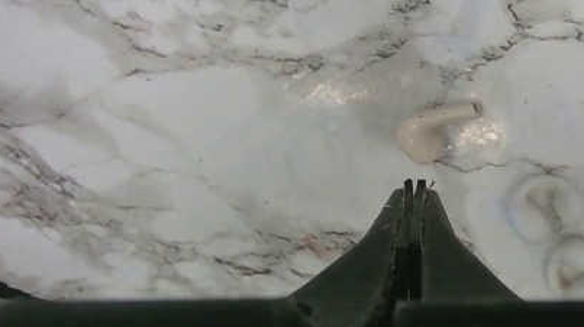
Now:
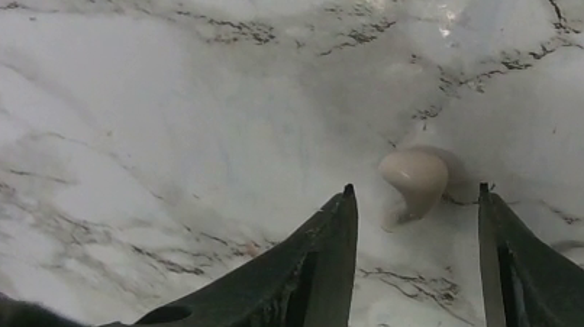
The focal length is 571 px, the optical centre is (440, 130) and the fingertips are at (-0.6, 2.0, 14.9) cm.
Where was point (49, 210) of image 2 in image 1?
[148, 237]
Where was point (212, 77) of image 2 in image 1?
[279, 102]
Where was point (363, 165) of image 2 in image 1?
[391, 153]
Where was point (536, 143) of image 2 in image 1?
[515, 114]
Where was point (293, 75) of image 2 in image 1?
[338, 91]
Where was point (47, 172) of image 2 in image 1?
[148, 203]
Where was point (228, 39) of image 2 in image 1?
[290, 71]
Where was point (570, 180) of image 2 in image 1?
[543, 138]
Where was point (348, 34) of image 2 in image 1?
[375, 53]
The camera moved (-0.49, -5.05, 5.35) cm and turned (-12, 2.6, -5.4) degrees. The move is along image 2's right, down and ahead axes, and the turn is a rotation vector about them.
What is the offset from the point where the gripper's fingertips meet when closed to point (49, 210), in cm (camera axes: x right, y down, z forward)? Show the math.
In image 1: (148, 237)
Lens distortion: small
Corrected for the turn = (148, 237) rotated by (12, -2.6, 5.4) degrees = (115, 88)
Shift in y = 88 - 210 = -122 px
Pixels from centre = 88 - 130 = -42 px
Depth = (focal length * move down - pixels from centre * move ahead) / shift = (571 * (-5.05) - (-42) * 5.35) / (-122) = (-2883.55 - (-224.7)) / (-122) = -2658.85 / (-122) = 21.8 cm
Right of the camera ≈ -15.1 cm
Down from the camera ≈ 3.1 cm
From the fingertips = (right, down, depth) - fingertips = (-15.1, 3.1, 21.8) - (-0.6, 2.0, 14.9) = (-14.5, 1.1, 6.9) cm
Between the fingers? no
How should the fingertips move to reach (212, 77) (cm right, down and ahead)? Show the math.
In image 1: (279, 102)
Lens distortion: small
Corrected for the turn = (279, 102) rotated by (12, -2.6, 5.4) degrees = (254, -39)
Shift in y = -39 - 77 = -116 px
Pixels from centre = -39 - 130 = -169 px
Depth = (focal length * move down - pixels from centre * move ahead) / shift = (571 * (-5.05) - (-169) * 5.35) / (-116) = (-2883.55 - (-904.15)) / (-116) = -1979.4 / (-116) = 17.1 cm
Right of the camera = (x - centre x) * depth / focal length = (212 - 440) * 17.1 / 571 = -6.8 cm
Down from the camera = (y - centre y) * depth / focal length = (77 - 130) * 17.1 / 571 = -1.6 cm
From the fingertips = (right, down, depth) - fingertips = (-6.8, -1.6, 17.1) - (-0.6, 2.0, 14.9) = (-6.2, -3.6, 2.2) cm
Between the fingers? no
